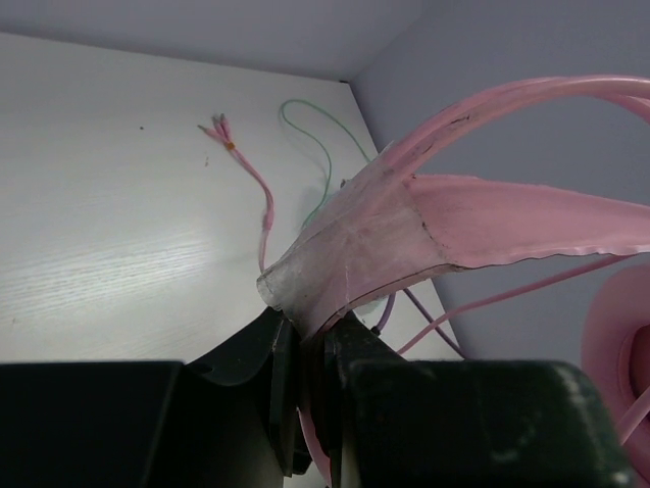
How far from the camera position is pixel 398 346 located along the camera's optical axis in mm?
762

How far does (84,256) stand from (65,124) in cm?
17.7

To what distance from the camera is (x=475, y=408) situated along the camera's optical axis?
1.21 inches

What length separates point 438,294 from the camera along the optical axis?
91.9 centimetres

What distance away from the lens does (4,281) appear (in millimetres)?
412

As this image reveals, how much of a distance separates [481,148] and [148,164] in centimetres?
60.8

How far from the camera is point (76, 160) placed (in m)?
0.498

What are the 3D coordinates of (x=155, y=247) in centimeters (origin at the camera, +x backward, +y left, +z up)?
(-52.6, 22.3, -0.5)

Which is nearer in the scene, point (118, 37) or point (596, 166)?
point (118, 37)

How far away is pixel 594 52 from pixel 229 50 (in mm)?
604

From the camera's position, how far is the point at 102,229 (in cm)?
49.1

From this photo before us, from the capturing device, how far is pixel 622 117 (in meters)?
0.626

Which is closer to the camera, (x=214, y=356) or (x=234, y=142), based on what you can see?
(x=214, y=356)

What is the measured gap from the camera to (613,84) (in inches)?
4.61

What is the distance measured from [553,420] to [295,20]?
773 millimetres

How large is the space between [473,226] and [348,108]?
0.880 meters

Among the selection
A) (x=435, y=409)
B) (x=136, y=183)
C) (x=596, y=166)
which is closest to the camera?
(x=435, y=409)

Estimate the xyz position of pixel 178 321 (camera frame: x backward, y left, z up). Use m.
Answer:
(-0.512, 0.189, -0.099)

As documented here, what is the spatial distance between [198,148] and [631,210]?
60.2 centimetres

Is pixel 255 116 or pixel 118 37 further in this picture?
pixel 255 116

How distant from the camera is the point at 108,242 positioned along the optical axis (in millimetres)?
490

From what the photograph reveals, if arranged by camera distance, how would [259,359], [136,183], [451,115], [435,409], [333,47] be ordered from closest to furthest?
[435,409]
[259,359]
[451,115]
[136,183]
[333,47]

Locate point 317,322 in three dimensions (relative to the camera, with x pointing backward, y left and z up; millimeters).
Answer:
(-103, 2, -20)
